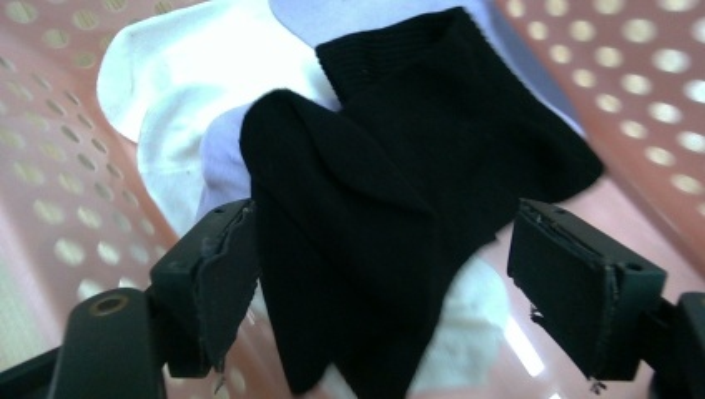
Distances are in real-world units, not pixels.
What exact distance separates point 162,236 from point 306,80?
0.330ft

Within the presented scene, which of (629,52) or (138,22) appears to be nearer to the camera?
(629,52)

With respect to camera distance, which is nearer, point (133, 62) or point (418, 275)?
point (418, 275)

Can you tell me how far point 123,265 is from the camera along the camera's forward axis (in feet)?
0.413

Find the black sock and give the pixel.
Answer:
[391,192]

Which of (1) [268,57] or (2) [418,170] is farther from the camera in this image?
(1) [268,57]

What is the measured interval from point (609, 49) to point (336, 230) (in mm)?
128

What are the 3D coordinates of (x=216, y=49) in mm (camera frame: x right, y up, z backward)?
(-69, 77, -185)

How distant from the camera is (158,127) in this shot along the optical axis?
167 mm

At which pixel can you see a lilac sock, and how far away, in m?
(220, 153), 0.161 m

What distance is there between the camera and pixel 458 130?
0.161 metres

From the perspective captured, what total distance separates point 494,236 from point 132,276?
0.146m

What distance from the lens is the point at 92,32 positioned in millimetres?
165

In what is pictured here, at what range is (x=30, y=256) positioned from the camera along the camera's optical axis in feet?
0.305

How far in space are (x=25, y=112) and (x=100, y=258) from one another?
0.213 ft

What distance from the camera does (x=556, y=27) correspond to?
0.511 ft

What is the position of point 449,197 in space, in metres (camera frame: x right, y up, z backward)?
(0.042, 0.001, -0.156)

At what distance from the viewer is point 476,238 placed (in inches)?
6.16

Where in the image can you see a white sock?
(178, 92)

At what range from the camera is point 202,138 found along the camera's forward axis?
0.166 meters
